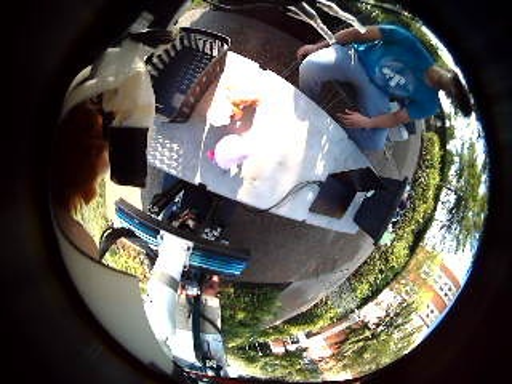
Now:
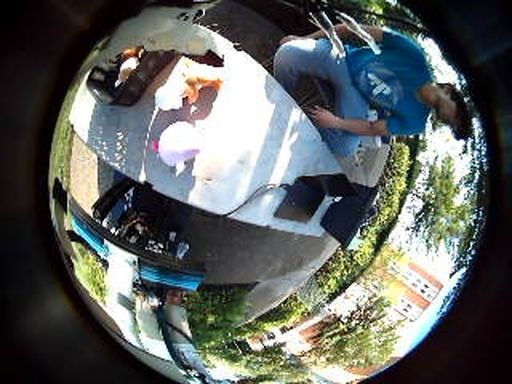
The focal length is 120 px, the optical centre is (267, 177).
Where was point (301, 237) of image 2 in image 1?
[336, 235]
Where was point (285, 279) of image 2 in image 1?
[318, 280]
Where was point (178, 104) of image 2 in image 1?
[227, 121]
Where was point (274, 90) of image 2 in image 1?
[301, 100]
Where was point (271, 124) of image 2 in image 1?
[301, 129]
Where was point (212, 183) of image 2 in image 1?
[256, 182]
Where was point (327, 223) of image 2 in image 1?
[360, 219]
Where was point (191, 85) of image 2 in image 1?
[236, 106]
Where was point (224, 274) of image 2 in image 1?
[259, 272]
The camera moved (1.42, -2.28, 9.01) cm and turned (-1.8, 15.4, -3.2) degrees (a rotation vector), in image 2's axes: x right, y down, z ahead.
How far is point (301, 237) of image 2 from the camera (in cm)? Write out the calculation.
Match in image 1: (336, 235)
Lens distortion: too large to triangulate
Depth by eye ≈ 183.3 cm
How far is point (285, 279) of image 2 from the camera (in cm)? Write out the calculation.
Match in image 1: (318, 280)
Lens distortion: too large to triangulate
Depth by eye ≈ 227.6 cm
